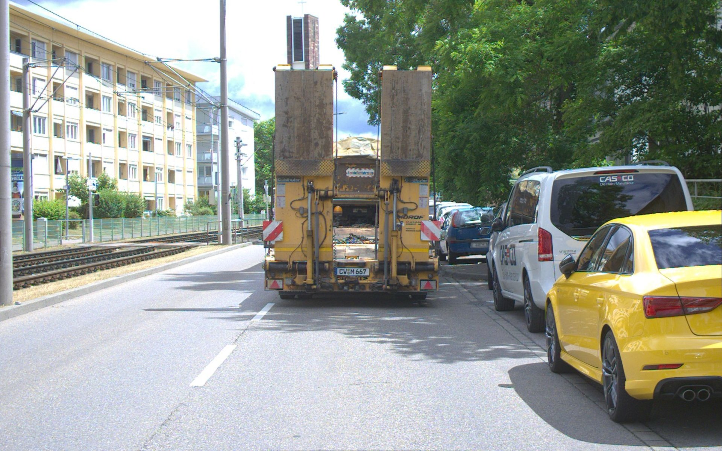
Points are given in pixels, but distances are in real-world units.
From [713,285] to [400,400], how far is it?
9.85ft

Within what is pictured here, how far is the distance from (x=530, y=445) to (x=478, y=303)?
11691 mm

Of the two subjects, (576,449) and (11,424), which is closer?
(576,449)

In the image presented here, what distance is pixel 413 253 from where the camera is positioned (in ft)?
59.7

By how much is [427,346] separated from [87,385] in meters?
4.27

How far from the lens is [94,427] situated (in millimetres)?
8921

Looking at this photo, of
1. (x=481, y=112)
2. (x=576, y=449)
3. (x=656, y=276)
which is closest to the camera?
(x=576, y=449)

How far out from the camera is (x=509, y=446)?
8.12 metres

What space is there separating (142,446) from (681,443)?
11.2ft

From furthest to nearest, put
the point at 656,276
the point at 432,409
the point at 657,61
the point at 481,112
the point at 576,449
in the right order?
the point at 481,112, the point at 657,61, the point at 432,409, the point at 656,276, the point at 576,449

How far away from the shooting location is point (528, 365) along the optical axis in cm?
1222

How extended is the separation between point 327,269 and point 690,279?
33.4 ft

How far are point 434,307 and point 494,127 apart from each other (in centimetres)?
673

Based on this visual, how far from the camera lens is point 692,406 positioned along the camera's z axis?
26.2 ft

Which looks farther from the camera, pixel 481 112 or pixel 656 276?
pixel 481 112

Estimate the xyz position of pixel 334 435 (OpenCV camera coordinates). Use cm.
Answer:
(-16, 140, 850)

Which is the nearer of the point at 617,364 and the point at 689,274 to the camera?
the point at 689,274

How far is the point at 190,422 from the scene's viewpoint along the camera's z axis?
29.3 ft

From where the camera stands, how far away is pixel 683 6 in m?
19.3

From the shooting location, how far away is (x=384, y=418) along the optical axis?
921 centimetres

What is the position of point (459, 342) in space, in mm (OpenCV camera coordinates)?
(1120, 1339, 14283)

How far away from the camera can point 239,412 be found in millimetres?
9393

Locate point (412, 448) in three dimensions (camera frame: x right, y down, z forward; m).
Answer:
(0.34, 1.42, 8.09)
